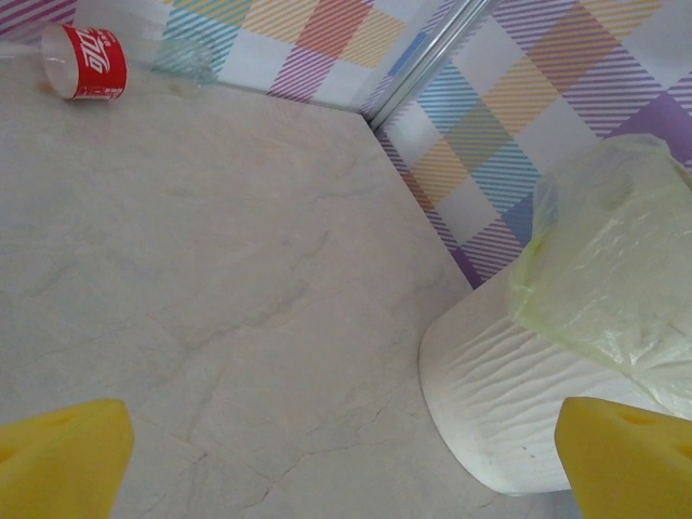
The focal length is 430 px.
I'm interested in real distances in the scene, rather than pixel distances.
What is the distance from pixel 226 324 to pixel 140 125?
23.6cm

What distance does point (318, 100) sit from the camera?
0.706 meters

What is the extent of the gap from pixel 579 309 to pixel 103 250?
0.380 meters

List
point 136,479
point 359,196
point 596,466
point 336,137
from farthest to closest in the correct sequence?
point 336,137
point 359,196
point 136,479
point 596,466

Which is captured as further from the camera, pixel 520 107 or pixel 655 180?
pixel 520 107

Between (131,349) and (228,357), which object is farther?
(228,357)

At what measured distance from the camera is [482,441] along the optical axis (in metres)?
0.410

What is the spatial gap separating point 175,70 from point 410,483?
1.731ft

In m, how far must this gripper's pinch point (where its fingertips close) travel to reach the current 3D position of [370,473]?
0.318

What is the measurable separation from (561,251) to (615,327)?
75mm

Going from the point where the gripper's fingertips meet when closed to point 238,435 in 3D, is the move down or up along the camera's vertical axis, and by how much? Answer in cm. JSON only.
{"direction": "down", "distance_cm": 9.8}

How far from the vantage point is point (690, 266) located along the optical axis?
27.6 cm

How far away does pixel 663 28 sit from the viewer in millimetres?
526

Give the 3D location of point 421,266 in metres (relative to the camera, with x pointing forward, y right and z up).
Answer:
(0.607, 0.116, -0.008)

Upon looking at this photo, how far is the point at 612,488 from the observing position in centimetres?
7.6

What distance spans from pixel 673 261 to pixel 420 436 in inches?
10.65

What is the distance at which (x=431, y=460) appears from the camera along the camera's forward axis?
0.420 metres

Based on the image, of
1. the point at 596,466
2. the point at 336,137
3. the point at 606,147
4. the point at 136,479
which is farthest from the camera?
the point at 336,137

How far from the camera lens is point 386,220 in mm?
623

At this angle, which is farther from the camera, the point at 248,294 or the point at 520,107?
the point at 520,107

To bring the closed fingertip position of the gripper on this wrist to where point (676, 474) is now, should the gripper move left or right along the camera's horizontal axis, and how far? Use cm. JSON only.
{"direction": "right", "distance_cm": 4.9}

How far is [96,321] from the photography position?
0.308 metres

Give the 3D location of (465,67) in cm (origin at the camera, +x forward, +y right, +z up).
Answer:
(70.2, 20.9, 32.2)

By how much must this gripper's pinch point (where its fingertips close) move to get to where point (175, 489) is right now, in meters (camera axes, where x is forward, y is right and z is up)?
(0.185, -0.109, -0.116)

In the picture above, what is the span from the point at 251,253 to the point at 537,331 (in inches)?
10.90

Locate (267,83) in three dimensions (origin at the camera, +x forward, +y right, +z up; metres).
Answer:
(0.619, -0.106, 0.259)

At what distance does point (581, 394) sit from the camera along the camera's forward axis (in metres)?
0.337
